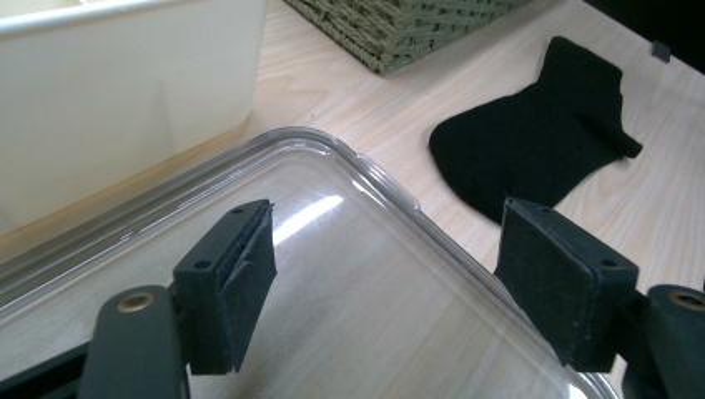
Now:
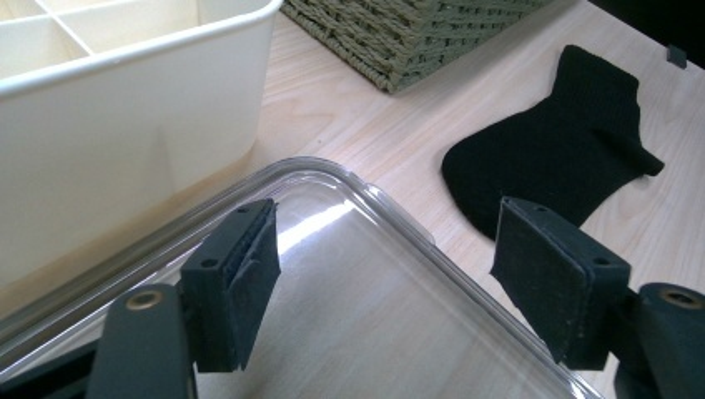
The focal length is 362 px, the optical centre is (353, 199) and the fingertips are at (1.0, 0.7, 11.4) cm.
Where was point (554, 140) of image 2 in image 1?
[539, 122]
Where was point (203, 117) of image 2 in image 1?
[202, 78]
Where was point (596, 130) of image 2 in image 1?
[579, 115]
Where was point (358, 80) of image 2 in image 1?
[351, 61]
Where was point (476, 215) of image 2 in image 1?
[461, 186]
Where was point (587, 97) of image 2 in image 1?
[572, 84]
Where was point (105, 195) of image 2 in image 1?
[107, 147]
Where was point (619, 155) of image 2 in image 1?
[600, 138]
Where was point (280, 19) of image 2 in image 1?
[275, 2]
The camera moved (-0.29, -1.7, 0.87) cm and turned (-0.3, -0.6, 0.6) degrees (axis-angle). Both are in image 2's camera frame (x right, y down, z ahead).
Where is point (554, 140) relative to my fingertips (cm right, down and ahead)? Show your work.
In image 1: (539, 122)
Lens distortion: small
With the camera's turn undone = (539, 122) rotated by (0.3, 0.6, -0.6) degrees = (543, 118)
Disparity in y = 118 - 140 = -22 px
Pixels from centre = 118 - 199 = -81 px
Depth = (focal length · move down - pixels from centre · move ahead) / disparity = (362 · (-1.7) - (-81) · 0.87) / (-22) = (-615.4 - (-70.47)) / (-22) = -544.93 / (-22) = 24.8 cm
Right of the camera ≈ 14.0 cm
Down from the camera ≈ -4.1 cm
Offset = (right, down, depth) - fingertips = (14.0, -4.1, 24.8) - (1.0, 0.7, 11.4) = (13.0, -4.8, 13.4) cm
Between the fingers? no
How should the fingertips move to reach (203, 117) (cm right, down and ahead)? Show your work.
In image 1: (202, 78)
Lens distortion: small
With the camera's turn undone = (202, 78) rotated by (0.3, 0.6, -0.6) degrees = (205, 78)
Disparity in y = 78 - 117 = -39 px
Pixels from centre = 78 - 199 = -121 px
Depth = (focal length · move down - pixels from centre · move ahead) / disparity = (362 · (-1.7) - (-121) · 0.87) / (-39) = (-615.4 - (-105.27)) / (-39) = -510.13 / (-39) = 13.1 cm
Right of the camera = (x - centre x) · depth / focal length = (203 - 353) · 13.1 / 362 = -5.4 cm
Down from the camera = (y - centre y) · depth / focal length = (117 - 199) · 13.1 / 362 = -3.0 cm
Offset = (right, down, depth) - fingertips = (-5.4, -3.0, 13.1) - (1.0, 0.7, 11.4) = (-6.4, -3.7, 1.7) cm
Between the fingers? no
